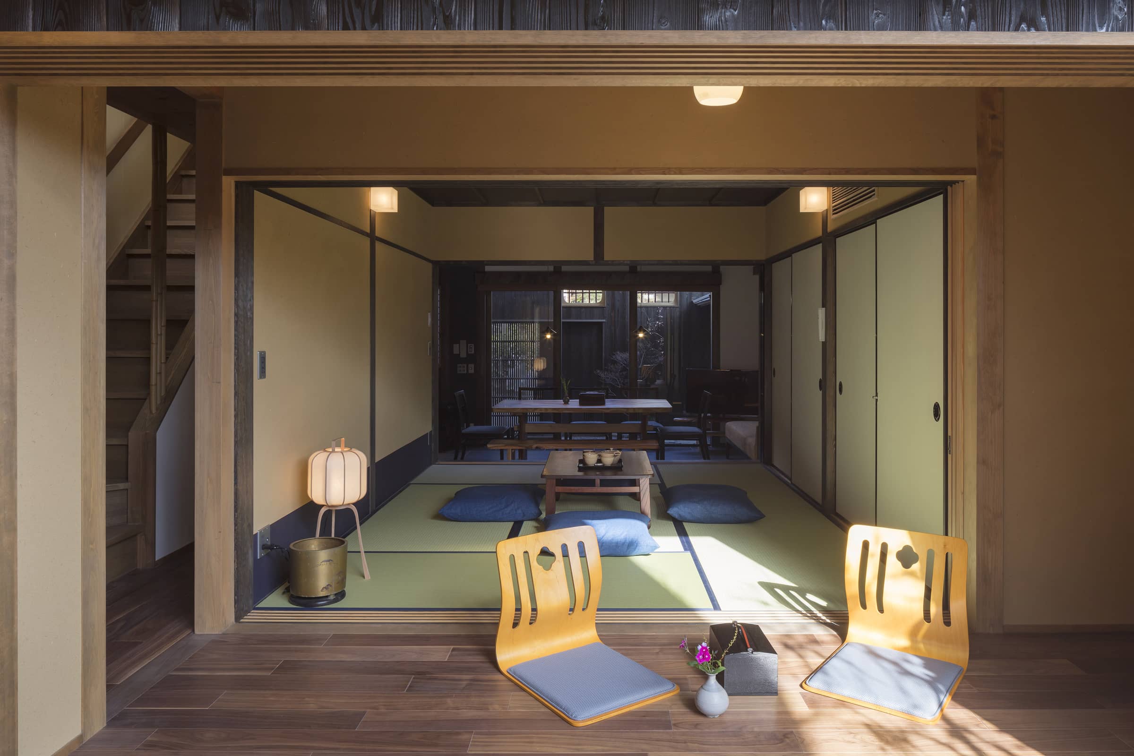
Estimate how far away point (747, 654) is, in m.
2.479
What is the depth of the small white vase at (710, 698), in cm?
233.0
